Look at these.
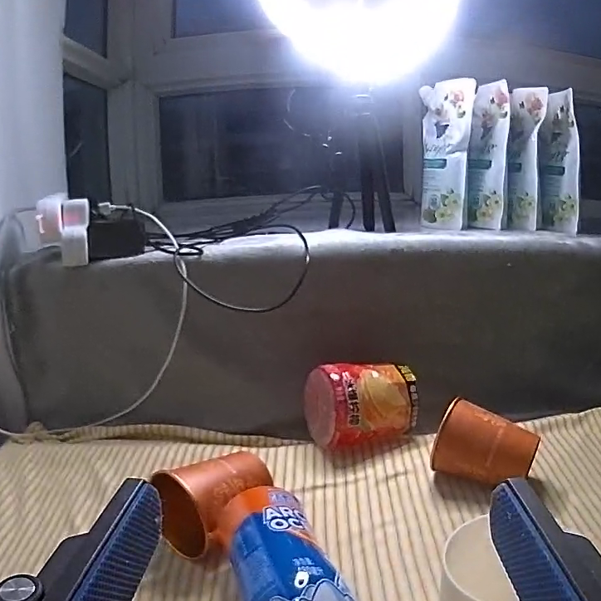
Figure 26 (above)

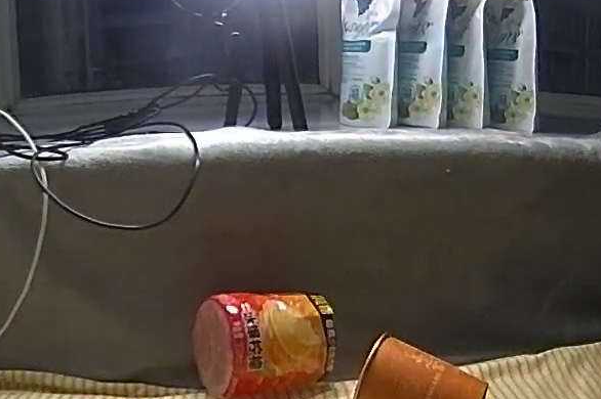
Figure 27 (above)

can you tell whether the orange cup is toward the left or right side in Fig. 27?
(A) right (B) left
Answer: A
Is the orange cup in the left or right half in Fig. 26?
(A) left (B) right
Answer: B
